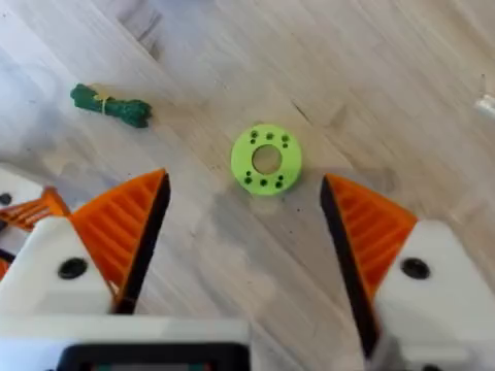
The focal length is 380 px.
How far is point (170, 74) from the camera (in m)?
0.499
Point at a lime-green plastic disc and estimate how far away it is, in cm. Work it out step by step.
Location: (267, 159)
Edges: (266, 124), (266, 195)
Span in pixels = 195 - 124 = 71 px
Actual span ≈ 8.9 cm
Distance from the camera = focal length × actual span / span in pixels = 380 × 8.9 / 71 = 47.6 cm
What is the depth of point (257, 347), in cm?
49.4
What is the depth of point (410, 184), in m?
0.485
